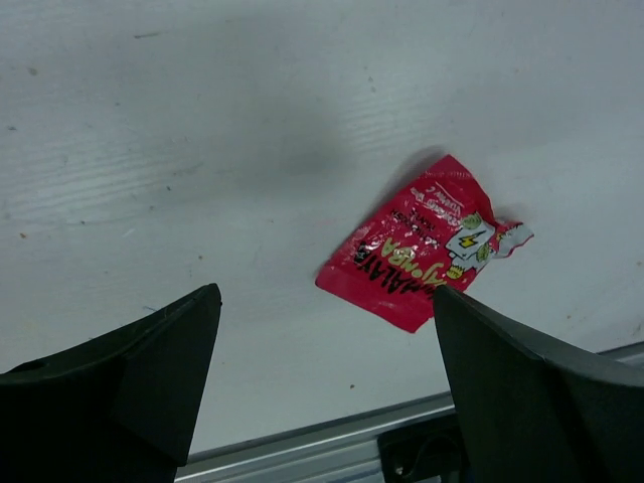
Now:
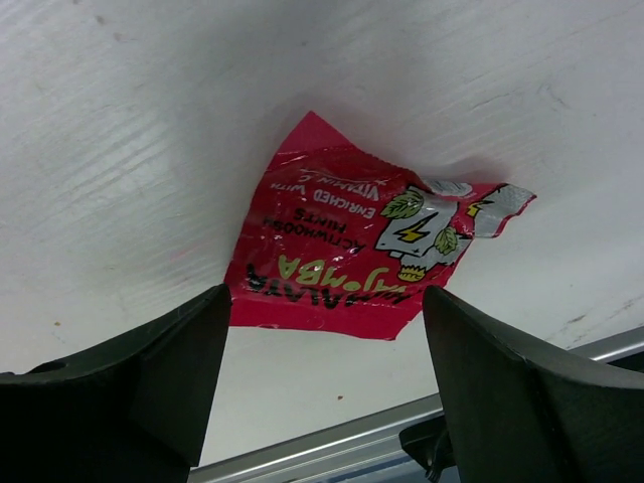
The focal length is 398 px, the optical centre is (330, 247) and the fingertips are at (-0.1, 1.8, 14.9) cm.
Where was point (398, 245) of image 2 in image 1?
[457, 248]
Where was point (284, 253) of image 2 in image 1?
[392, 236]
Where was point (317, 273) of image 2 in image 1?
[402, 257]
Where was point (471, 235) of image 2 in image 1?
[495, 252]
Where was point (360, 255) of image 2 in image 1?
[433, 249]
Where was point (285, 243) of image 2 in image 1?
[395, 229]
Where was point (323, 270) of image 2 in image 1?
[407, 255]
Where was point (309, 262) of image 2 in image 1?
[402, 247]
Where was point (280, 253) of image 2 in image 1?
[389, 236]
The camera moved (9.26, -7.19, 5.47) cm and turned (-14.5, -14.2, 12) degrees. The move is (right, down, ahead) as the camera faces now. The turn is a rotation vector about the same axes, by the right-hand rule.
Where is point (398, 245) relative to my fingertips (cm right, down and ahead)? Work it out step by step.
In image 1: (457, 248)
Lens distortion: small
Corrected for the turn = (457, 248) rotated by (14.5, 14.2, -12) degrees = (572, 96)
Disparity in x = 572 − 398 = 174 px
Pixels from centre = 572 − 330 = 242 px
Depth = (focal length × move right − pixels from centre × move ahead) / disparity = (398 × 9.26 − 242 × 5.47) / 174 = (3685.48 − 1323.74) / 174 = 2361.74 / 174 = 13.6 cm
Right of the camera = (x − centre x) × depth / focal length = (398 − 330) × 13.6 / 398 = 2.3 cm
Down from the camera = (y − centre y) × depth / focal length = (245 − 247) × 13.6 / 398 = -0.1 cm
From the fingertips = (right, down, depth) − fingertips = (2.3, -0.1, 13.6) − (-0.1, 1.8, 14.9) = (2.4, -1.9, -1.3) cm
Between the fingers? no
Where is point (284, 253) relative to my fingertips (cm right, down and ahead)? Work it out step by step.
In image 1: (392, 236)
Lens distortion: small
Corrected for the turn = (392, 236) rotated by (14.5, 14.2, -12) degrees = (489, 102)
Disparity in x = 489 − 284 = 205 px
Pixels from centre = 489 − 330 = 159 px
Depth = (focal length × move right − pixels from centre × move ahead) / disparity = (398 × 9.26 − 159 × 5.47) / 205 = (3685.48 − 869.73) / 205 = 2815.75 / 205 = 13.7 cm
Right of the camera = (x − centre x) × depth / focal length = (284 − 330) × 13.7 / 398 = -1.6 cm
Down from the camera = (y − centre y) × depth / focal length = (253 − 247) × 13.7 / 398 = 0.2 cm
From the fingertips = (right, down, depth) − fingertips = (-1.6, 0.2, 13.7) − (-0.1, 1.8, 14.9) = (-1.5, -1.6, -1.2) cm
Between the fingers? no
